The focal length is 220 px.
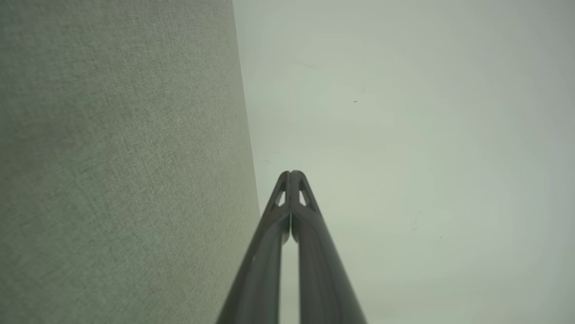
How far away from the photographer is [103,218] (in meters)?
0.144

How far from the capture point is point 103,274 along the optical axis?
144 mm

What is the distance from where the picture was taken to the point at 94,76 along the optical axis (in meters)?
0.135

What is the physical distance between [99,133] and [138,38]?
86mm

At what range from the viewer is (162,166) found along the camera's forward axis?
197 millimetres

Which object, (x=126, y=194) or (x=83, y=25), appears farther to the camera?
(x=126, y=194)

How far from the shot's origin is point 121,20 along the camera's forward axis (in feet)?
0.494

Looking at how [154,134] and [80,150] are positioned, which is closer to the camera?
[80,150]

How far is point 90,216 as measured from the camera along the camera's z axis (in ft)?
0.442

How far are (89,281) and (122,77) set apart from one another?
144mm

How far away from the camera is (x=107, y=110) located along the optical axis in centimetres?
14.5

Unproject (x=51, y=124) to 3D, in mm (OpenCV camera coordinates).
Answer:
(-131, -26, 112)

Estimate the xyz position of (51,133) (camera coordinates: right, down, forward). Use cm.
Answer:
(-13.1, -2.1, 11.2)

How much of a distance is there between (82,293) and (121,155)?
94 mm

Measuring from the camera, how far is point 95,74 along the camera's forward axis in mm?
135

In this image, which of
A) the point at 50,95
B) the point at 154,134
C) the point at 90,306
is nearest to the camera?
the point at 50,95

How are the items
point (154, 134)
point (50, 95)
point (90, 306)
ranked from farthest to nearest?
point (154, 134) > point (90, 306) > point (50, 95)

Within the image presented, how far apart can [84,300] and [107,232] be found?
4.3 cm

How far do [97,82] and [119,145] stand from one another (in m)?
0.044

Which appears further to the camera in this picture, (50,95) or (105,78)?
(105,78)

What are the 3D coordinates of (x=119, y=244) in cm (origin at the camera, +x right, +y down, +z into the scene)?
(-12.6, 5.4, 15.6)

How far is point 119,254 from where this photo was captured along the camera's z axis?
156mm

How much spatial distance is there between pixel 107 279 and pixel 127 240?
2.9cm
